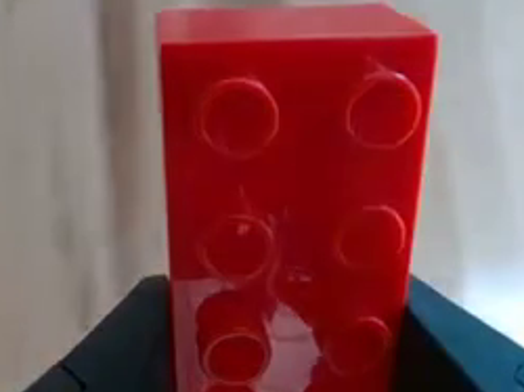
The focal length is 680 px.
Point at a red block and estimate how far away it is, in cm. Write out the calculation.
Position in the image: (294, 82)
Edge pixels: (171, 241), (412, 235)
Size in the image = √((412 − 171)² + (241 − 235)²) = 241 px
Actual size ≈ 3.0 cm
Depth = focal length × actual size / size in the image = 680 × 3.0 / 241 = 8.5 cm
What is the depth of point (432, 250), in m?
0.310
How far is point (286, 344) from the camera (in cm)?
9.0
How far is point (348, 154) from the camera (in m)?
0.081
